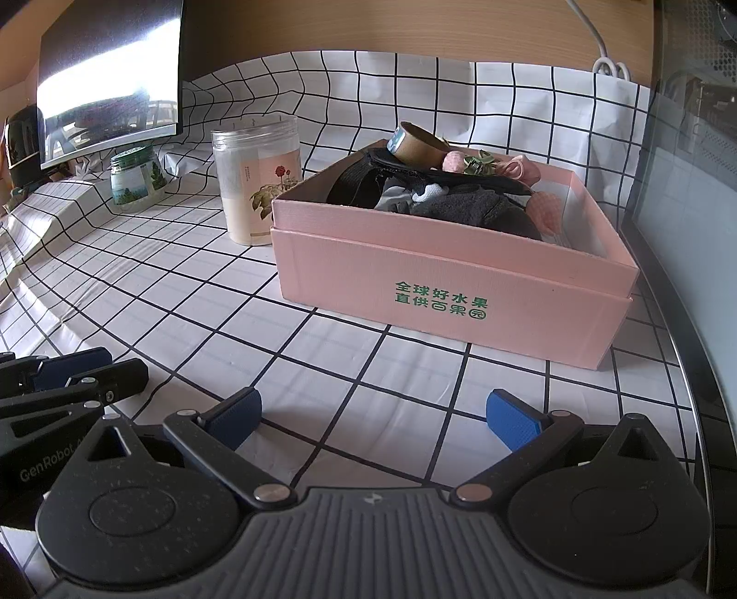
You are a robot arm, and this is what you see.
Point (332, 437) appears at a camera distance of 143 mm.
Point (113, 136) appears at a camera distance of 412 mm.
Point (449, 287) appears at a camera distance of 170 mm.
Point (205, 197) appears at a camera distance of 391 mm.
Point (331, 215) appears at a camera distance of 170 mm.
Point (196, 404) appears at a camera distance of 153 mm.
